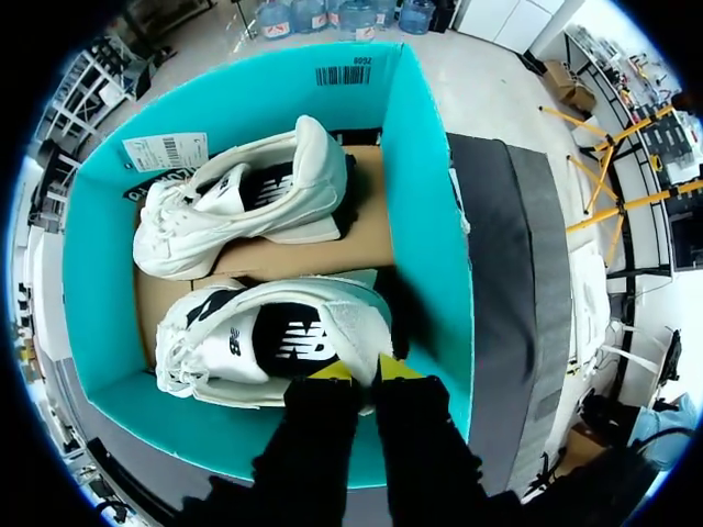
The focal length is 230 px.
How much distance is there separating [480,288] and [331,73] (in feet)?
0.889

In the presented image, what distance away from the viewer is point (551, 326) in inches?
10.36

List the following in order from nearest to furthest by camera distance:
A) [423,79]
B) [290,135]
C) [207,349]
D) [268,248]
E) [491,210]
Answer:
[423,79] → [207,349] → [290,135] → [268,248] → [491,210]

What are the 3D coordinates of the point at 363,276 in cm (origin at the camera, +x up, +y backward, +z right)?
(-0.6, -21.7, -0.5)

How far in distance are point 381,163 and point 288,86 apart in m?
0.138

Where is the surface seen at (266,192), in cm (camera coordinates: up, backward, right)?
(7.5, -19.9, -9.8)

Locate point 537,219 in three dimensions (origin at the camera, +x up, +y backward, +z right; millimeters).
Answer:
(76, -267, 250)

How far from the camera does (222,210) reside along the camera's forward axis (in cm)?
14.7

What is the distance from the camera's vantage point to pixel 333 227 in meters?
0.218

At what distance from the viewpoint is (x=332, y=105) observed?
16.8 cm

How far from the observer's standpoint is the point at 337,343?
10.6 cm

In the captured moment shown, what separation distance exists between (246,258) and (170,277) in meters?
0.104

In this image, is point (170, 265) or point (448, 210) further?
point (170, 265)

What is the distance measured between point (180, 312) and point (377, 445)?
190 millimetres

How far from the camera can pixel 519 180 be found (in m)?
0.267

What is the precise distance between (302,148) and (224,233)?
0.298 feet

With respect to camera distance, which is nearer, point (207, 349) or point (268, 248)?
point (207, 349)

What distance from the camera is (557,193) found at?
10.81 inches

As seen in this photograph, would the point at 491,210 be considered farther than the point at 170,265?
Yes

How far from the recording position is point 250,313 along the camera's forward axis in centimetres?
13.4

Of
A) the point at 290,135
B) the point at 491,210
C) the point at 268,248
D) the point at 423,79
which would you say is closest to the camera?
the point at 423,79

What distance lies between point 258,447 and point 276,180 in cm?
23.6

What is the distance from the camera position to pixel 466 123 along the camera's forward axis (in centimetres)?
110.8
